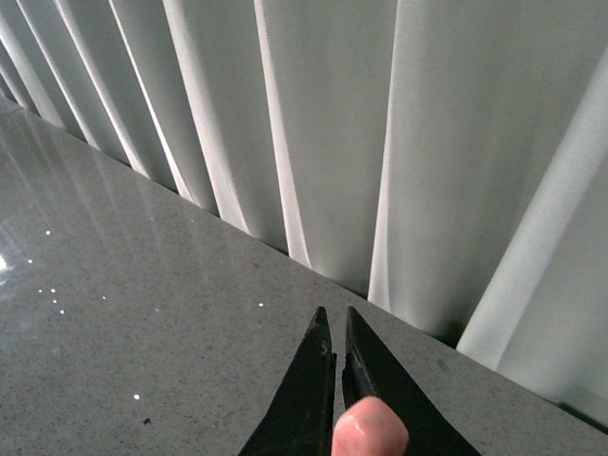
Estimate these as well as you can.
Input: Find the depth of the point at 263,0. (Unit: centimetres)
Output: 35.9
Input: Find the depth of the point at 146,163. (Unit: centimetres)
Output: 80.6
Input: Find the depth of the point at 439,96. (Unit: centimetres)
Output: 32.4
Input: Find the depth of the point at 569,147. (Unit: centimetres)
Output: 27.3
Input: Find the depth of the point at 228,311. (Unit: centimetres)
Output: 57.2
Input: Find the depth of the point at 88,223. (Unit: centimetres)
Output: 73.8
